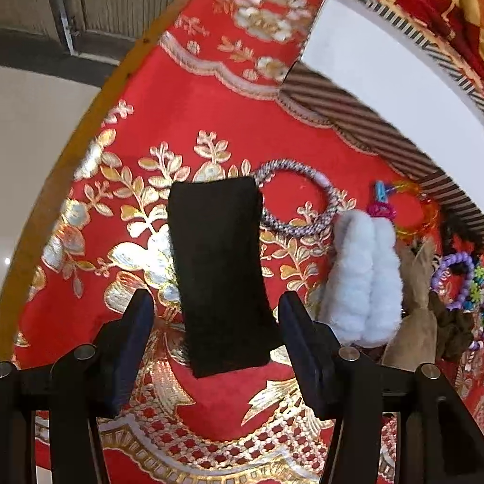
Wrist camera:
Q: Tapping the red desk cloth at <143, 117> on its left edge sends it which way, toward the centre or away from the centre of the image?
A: Toward the centre.
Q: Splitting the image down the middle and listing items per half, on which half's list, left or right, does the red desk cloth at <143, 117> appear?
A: Left.
